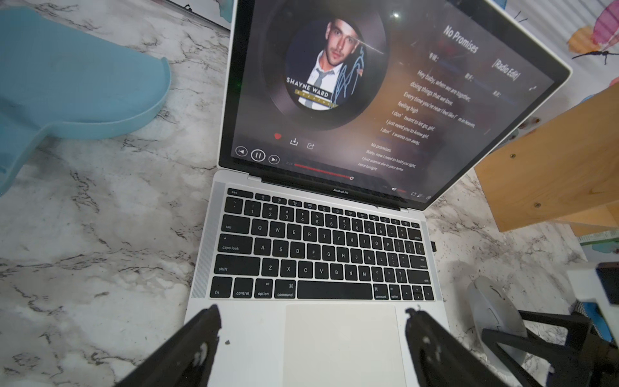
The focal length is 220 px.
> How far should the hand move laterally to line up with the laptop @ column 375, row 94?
Right by 5.7 cm.
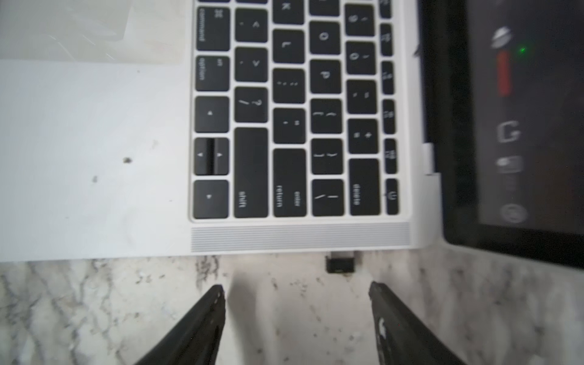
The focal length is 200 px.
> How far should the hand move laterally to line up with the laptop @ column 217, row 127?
Left by 3.7 cm.
